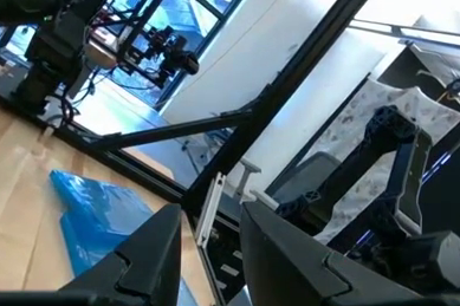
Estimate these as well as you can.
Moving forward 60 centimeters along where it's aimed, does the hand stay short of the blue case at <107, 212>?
Nope.
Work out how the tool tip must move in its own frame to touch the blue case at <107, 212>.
It's 11.0 centimeters left, 19.6 centimeters down and 36.8 centimeters forward.
